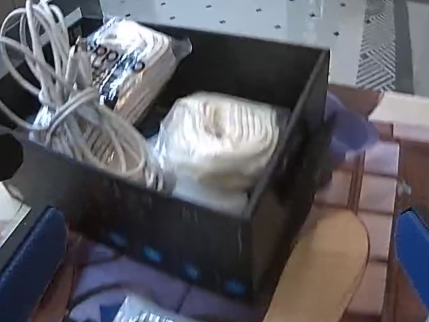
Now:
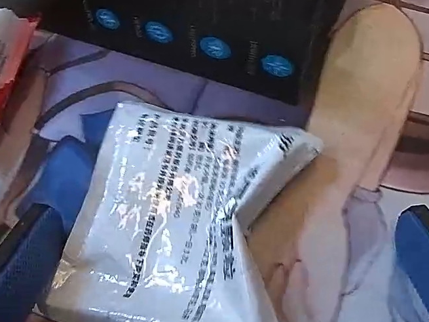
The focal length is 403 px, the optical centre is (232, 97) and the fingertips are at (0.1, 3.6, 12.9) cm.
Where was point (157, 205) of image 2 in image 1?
out of view
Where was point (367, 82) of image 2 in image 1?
[314, 286]
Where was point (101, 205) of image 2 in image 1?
out of view
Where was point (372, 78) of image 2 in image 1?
[319, 282]
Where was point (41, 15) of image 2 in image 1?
[70, 223]
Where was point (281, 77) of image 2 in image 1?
[238, 293]
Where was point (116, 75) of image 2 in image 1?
[125, 276]
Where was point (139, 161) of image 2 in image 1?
out of view
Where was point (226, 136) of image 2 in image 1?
out of view
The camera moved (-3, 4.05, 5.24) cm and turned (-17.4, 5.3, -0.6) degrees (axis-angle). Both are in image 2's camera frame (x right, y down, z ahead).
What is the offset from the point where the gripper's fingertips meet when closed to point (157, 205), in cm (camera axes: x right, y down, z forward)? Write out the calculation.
In image 1: out of view, so can't triangulate
Depth by eye ~ 11.1 cm
Right of the camera = (x - centre x) * depth / focal length = (157 - 232) * 11.1 / 403 = -2.1 cm
Down from the camera = (y - centre y) * depth / focal length = (205 - 97) * 11.1 / 403 = 3.0 cm
From the fingertips = (right, down, depth) - fingertips = (-2.1, 3.0, 11.1) - (0.1, 3.6, 12.9) = (-2.2, -0.6, -1.8) cm
Would the fingertips close on that exact spot? maybe
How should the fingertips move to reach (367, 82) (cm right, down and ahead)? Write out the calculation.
In image 1: (314, 286)
Lens distortion: large, but it has little effect on this depth
Corrected for the turn = (314, 286) rotated by (17.4, -5.3, 0.6) degrees = (269, 151)
Parallax in x = 269 - 367 = -98 px
Pixels from centre = 269 - 232 = 37 px
Depth = (focal length * move right - pixels from centre * move ahead) / parallax = (403 * (-3) - 37 * 5.24) / (-98) = (-1209 - 193.88) / (-98) = -1402.88 / (-98) = 14.3 cm
Right of the camera ~ 5.0 cm
Down from the camera ~ -0.5 cm
From the fingertips = (right, down, depth) - fingertips = (5.0, -0.5, 14.3) - (0.1, 3.6, 12.9) = (4.9, -4.1, 1.4) cm
Would the fingertips close on that exact spot? no
